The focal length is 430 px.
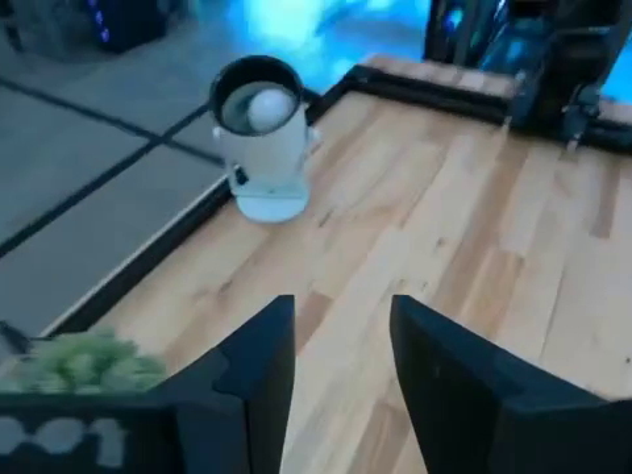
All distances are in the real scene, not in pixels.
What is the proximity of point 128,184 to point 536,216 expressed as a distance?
1883mm

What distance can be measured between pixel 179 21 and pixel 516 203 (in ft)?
12.129

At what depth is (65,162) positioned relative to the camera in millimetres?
2167

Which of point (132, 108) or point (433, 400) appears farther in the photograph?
point (132, 108)

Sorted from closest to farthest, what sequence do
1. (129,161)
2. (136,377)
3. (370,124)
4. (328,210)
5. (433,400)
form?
(433,400) → (136,377) → (328,210) → (370,124) → (129,161)

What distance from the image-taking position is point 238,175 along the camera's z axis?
0.641m

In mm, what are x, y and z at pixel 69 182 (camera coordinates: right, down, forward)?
(-1207, -267, 2051)

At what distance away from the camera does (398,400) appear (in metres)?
0.416

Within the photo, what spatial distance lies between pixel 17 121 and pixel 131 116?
68.1 cm

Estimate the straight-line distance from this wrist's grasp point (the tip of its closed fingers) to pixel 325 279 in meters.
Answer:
0.416

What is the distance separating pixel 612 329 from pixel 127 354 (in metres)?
0.492

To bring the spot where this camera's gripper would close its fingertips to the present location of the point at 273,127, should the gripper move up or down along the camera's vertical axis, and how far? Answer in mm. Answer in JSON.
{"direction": "up", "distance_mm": 141}

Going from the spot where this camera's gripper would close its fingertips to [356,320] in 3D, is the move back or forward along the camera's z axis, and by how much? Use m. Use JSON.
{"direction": "forward", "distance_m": 0.373}

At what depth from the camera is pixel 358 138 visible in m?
0.742

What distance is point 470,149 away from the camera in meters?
0.713

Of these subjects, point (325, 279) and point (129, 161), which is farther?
point (129, 161)

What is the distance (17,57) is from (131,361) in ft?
12.404

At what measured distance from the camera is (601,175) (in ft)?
2.147

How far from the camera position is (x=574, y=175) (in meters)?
0.656

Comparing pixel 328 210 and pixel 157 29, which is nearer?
pixel 328 210

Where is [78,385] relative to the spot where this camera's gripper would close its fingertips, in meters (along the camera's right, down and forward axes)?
(-0.176, 0.085, 0.185)

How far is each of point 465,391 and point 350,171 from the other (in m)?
0.623

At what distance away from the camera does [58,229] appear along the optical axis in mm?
1820

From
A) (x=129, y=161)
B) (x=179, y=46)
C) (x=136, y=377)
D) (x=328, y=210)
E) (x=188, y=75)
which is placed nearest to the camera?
(x=136, y=377)

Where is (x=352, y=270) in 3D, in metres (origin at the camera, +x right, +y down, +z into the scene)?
(0.045, 0.042, 0.533)

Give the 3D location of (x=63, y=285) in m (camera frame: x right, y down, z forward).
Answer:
(-0.970, 0.185, 1.609)

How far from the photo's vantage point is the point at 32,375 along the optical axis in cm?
29.7
